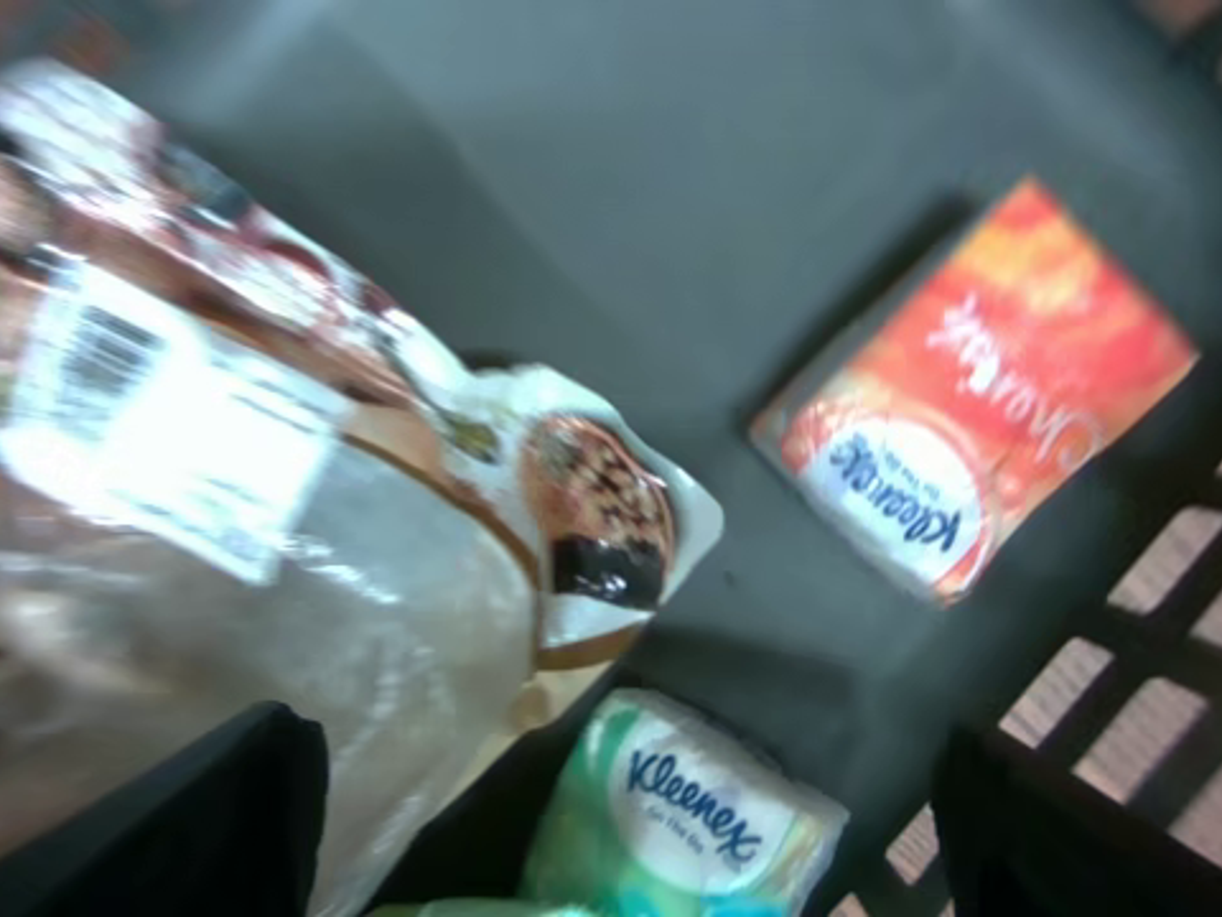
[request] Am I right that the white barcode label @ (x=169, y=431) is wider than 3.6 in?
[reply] no
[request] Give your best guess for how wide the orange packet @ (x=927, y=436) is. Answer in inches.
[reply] 2.0 in
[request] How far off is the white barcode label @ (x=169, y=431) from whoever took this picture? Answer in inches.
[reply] 5.5 in
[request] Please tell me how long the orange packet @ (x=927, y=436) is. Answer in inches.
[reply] 3.0 in
